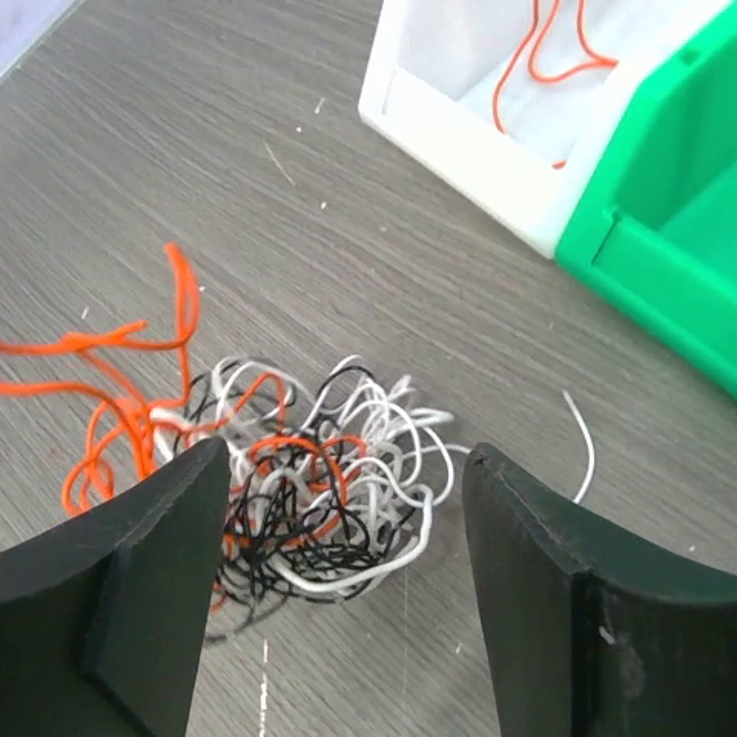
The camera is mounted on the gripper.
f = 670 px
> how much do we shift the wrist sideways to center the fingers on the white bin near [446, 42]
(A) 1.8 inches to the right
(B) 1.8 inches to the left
A
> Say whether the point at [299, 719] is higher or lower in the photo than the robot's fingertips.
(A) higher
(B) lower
B
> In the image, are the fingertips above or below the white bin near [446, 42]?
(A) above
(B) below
B
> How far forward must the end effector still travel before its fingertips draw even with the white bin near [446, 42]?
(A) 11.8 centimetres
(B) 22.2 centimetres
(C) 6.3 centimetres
B
